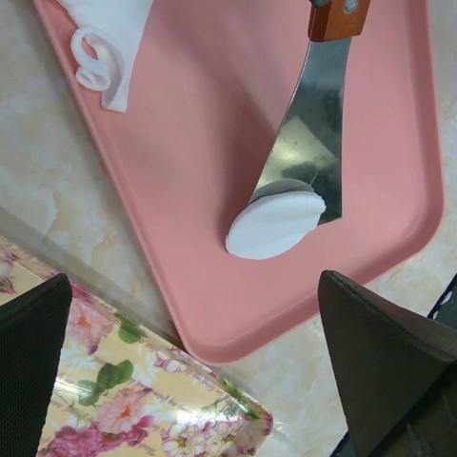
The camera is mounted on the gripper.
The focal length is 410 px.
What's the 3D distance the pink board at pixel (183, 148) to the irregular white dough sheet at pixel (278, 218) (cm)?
6.8cm.
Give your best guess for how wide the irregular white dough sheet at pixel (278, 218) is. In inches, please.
2.4in.
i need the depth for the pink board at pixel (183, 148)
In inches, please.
9.0in.
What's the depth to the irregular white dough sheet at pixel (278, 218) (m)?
0.239m.
